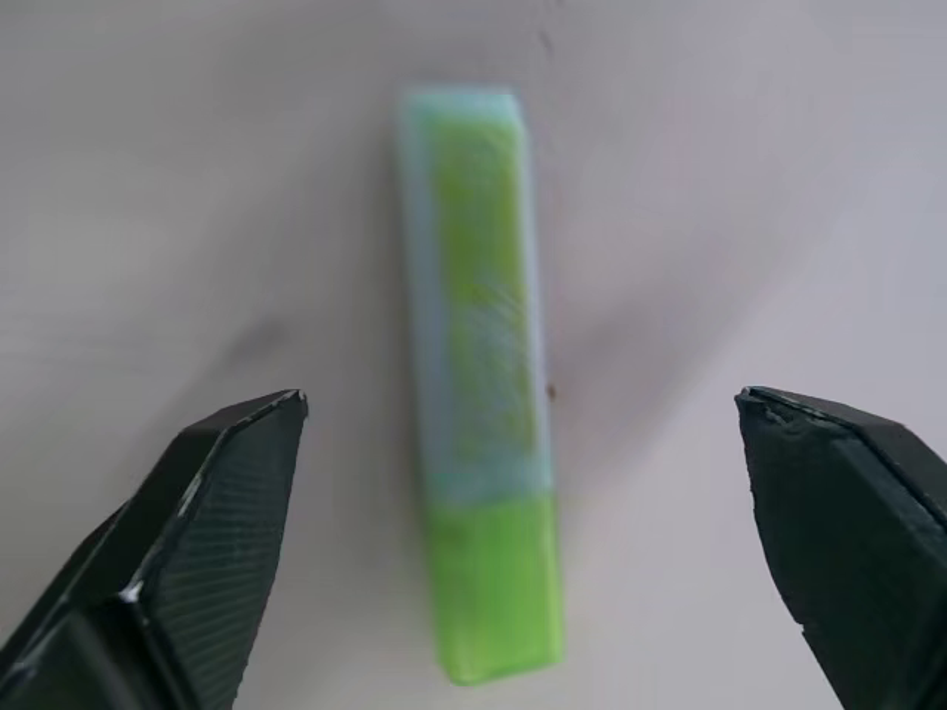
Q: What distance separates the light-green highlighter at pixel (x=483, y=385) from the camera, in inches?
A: 4.1 in
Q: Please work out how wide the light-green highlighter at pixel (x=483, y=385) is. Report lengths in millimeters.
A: 24 mm
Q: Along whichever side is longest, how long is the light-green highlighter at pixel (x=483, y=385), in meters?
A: 0.108 m
